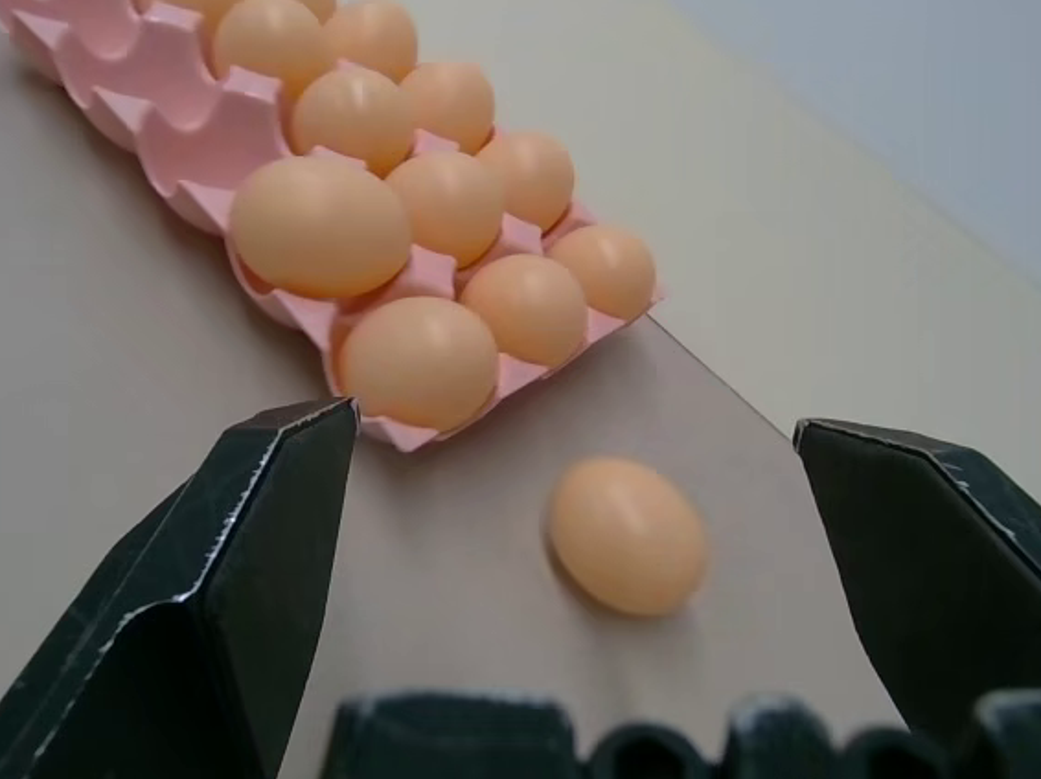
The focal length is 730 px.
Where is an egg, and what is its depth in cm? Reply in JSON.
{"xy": [626, 533], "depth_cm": 19.3}
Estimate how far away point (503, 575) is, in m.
0.202
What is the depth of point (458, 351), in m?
0.196
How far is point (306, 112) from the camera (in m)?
0.243
